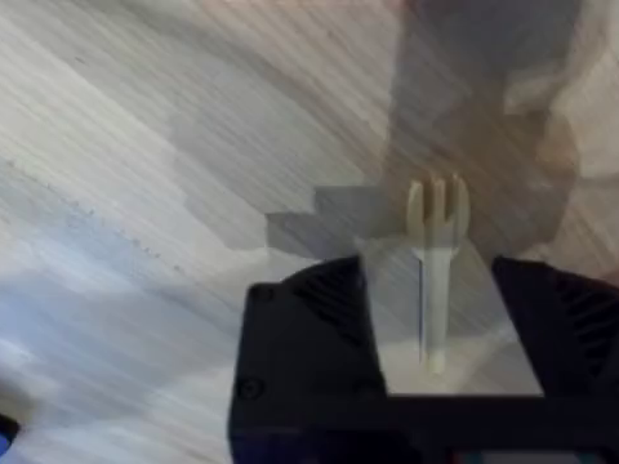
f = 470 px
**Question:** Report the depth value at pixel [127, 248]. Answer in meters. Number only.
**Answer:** 0.201

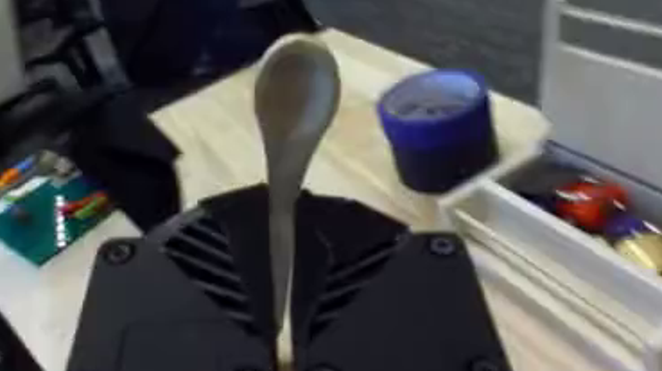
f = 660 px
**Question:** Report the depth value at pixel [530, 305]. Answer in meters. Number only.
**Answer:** 0.457

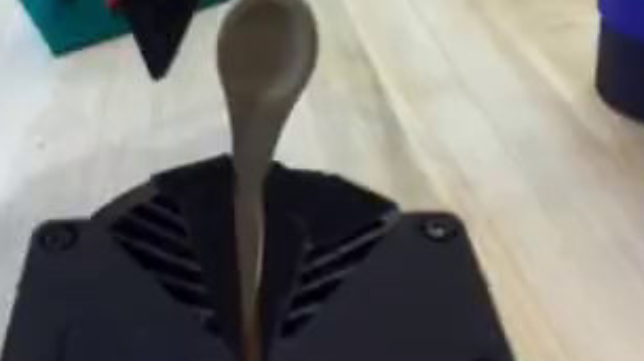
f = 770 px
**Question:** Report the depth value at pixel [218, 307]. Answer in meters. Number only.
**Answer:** 0.137

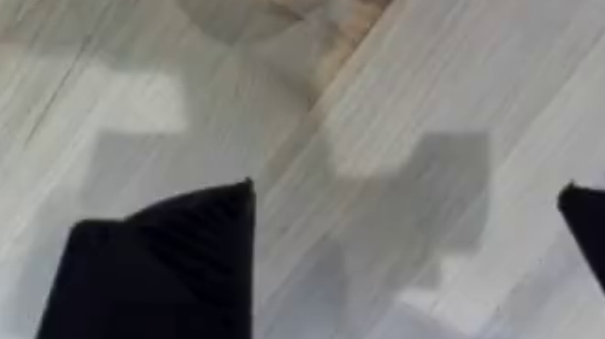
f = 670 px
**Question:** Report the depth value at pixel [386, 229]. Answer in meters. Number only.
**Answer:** 0.327

